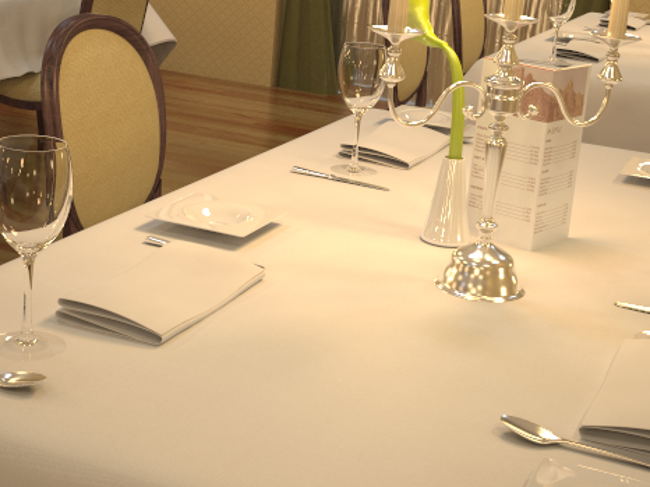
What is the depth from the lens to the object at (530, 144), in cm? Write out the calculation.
Edge pixels: (546, 64), (511, 247)
Physical size across the view ≈ 27.8 cm
Apparent size = √((546 - 511)² + (247 - 64)²) = 186 px
Focal length ≈ 1240 px
Depth = focal length × physical size / apparent size = 1240 × 27.8 / 186 = 185.3 cm
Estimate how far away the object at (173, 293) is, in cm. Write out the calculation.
Edge pixels: (58, 308), (262, 268)
Physical size across the view ≈ 25.6 cm
Apparent size = √((262 - 58)² + (308 - 268)²) = 208 px
Depth = focal length × physical size / apparent size = 1240 × 25.6 / 208 = 152.6 cm
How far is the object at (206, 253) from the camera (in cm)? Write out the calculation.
Edge pixels: (145, 238), (264, 267)
Physical size across the view ≈ 16.8 cm
Apparent size = √((264 - 145)² + (267 - 238)²) = 122 px
Depth = focal length × physical size / apparent size = 1240 × 16.8 / 122 = 170.8 cm
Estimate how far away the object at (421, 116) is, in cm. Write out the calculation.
Edge pixels: (388, 112), (444, 112)
Physical size across the view ≈ 12.1 cm
Apparent size = 444 - 388 = 56 px
Depth = focal length × physical size / apparent size = 1240 × 12.1 / 56 = 267.9 cm
